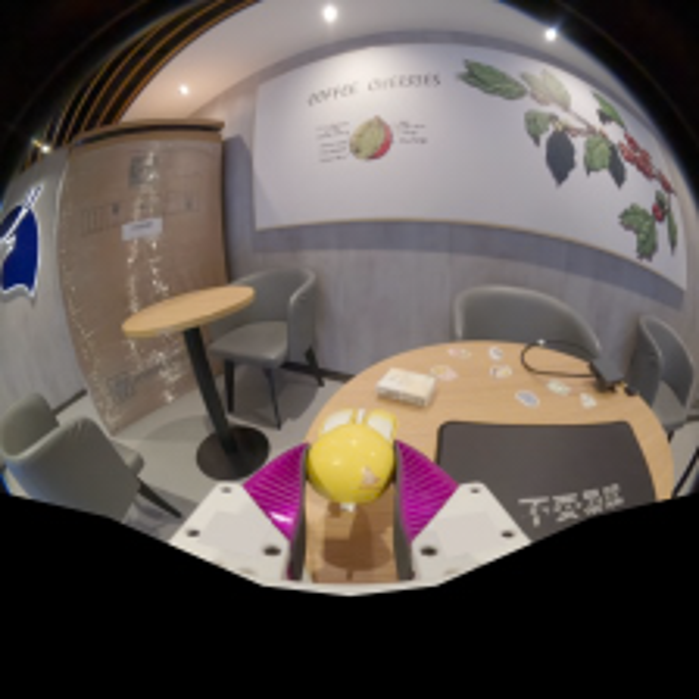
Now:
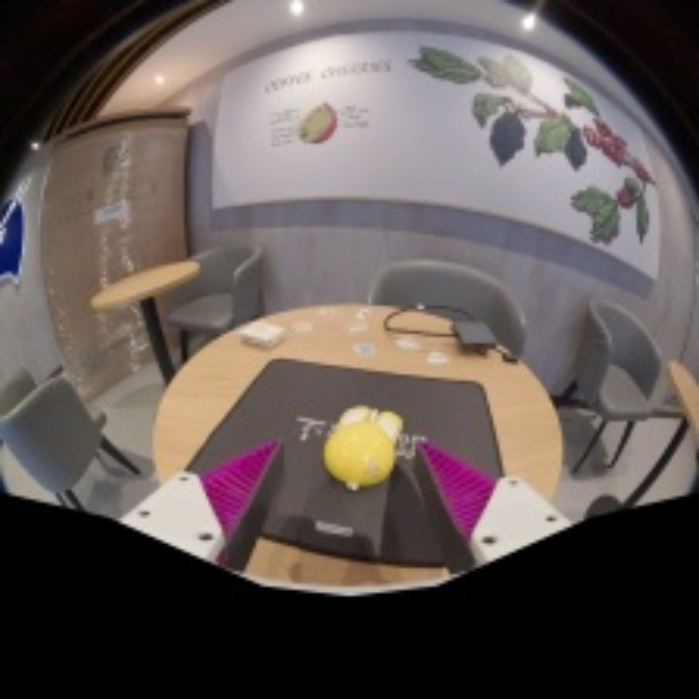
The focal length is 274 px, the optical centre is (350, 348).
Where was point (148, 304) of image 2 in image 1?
[193, 333]
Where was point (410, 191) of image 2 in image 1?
[474, 212]
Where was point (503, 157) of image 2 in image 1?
[560, 176]
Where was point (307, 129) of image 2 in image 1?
[359, 144]
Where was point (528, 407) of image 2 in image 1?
[654, 436]
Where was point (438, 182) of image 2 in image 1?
[502, 203]
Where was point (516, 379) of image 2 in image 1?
[639, 411]
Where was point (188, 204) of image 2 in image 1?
[227, 224]
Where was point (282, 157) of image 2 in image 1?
[333, 174]
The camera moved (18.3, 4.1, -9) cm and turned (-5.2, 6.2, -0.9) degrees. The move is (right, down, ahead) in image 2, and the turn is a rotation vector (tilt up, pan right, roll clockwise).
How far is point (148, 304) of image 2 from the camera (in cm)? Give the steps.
Match in image 1: (193, 333)
Lens distortion: too large to triangulate
Estimated depth ≈ 95.0 cm
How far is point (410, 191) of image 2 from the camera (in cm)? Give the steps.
Match in image 1: (474, 212)
Lens distortion: too large to triangulate
Estimated depth ≈ 113.5 cm
